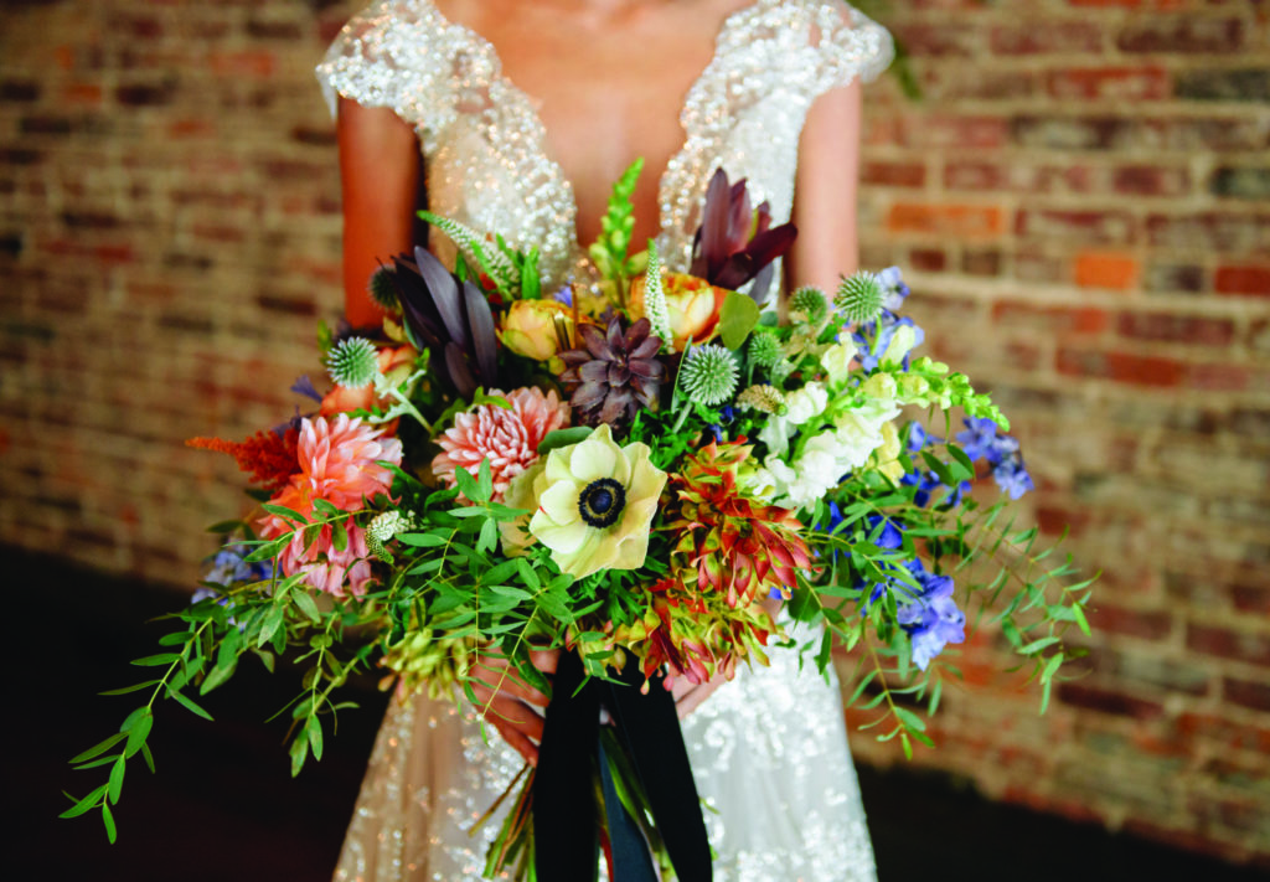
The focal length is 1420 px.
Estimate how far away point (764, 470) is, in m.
1.181
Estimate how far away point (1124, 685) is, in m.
2.258
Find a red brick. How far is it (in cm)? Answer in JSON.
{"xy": [1121, 367], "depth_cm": 216.1}
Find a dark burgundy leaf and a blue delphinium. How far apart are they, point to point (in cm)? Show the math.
Dark burgundy leaf: at (481, 334), depth ~ 119.3 cm
Blue delphinium: at (930, 615), depth ~ 125.7 cm
Gap in the image plane ~ 45.9 cm
Depth gap = 125.7 - 119.3 = 6.4 cm
Distance = sqrt(gap in the image plane**2 + depth gap**2) = sqrt(45.9**2 + 6.4**2) = 46.3 cm
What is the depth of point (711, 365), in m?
1.140
